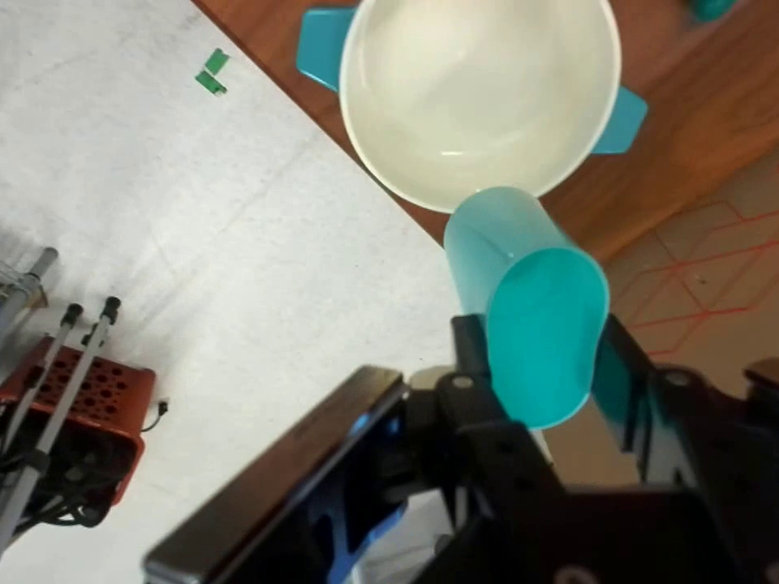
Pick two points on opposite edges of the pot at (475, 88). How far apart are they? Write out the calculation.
True span ≈ 13.8 cm
Opposite edges: (340, 107), (643, 107)
Span in pixels = 643 - 340 = 303 px
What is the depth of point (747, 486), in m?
0.09
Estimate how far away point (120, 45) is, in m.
1.03
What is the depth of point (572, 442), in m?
0.38
